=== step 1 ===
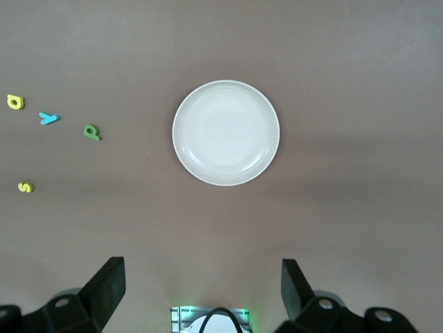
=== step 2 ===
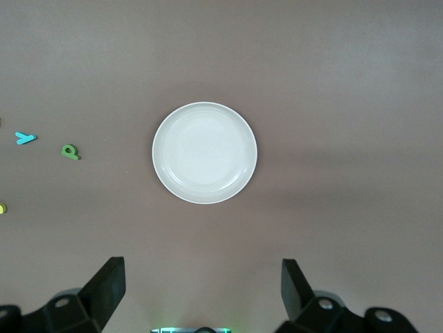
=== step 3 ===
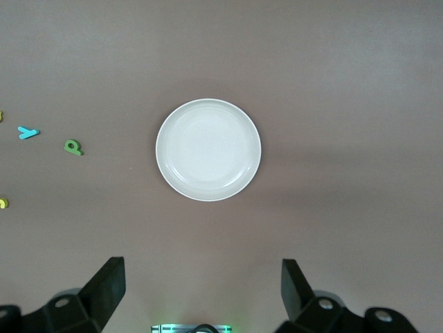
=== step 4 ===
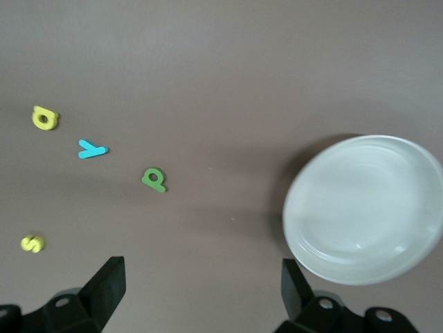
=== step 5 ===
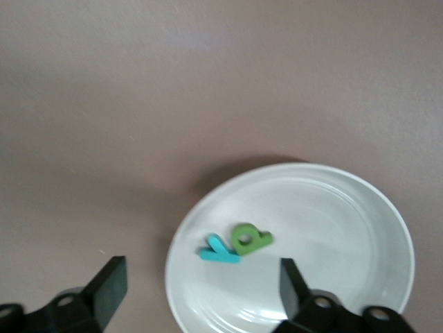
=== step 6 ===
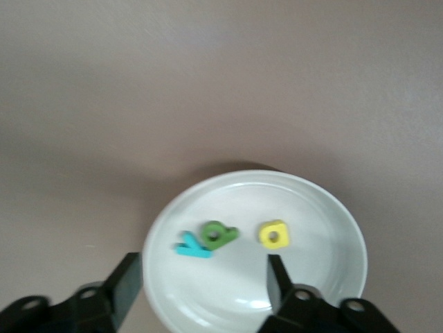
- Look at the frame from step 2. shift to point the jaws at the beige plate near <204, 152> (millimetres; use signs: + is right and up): -24, +47
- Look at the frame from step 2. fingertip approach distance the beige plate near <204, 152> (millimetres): 369
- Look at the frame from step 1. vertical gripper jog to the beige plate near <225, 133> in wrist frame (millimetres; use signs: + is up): +83
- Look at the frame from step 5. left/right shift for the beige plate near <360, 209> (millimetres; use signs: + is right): +121
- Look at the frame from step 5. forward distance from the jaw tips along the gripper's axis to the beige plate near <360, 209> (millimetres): 50
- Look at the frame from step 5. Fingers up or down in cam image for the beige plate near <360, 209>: up
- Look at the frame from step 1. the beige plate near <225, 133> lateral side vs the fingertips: right
